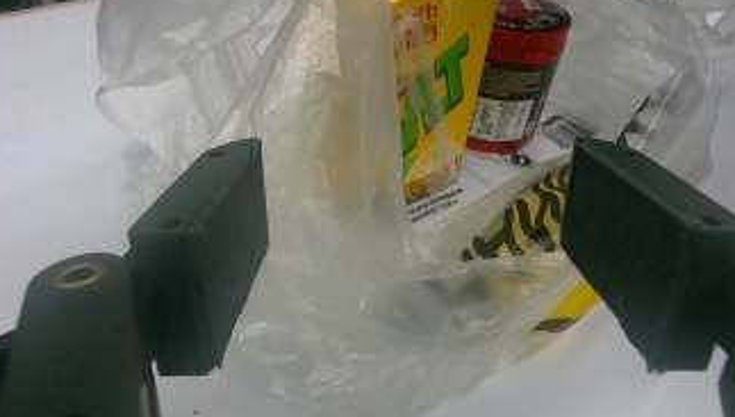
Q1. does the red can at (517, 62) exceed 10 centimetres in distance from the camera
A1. yes

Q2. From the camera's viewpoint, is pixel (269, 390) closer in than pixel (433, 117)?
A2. yes

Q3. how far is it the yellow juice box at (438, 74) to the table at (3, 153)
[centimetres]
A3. Best guess: 23.1 centimetres.

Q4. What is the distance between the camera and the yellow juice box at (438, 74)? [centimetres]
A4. It's roughly 20.7 centimetres from the lens.

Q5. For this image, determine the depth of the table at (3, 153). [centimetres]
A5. About 26.3 centimetres from the camera.

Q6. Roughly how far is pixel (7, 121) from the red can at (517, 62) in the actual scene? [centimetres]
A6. Looks like 28.5 centimetres.

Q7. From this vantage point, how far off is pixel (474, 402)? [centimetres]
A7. Approximately 18.2 centimetres.

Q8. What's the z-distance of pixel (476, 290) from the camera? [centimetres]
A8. Close to 16.6 centimetres.

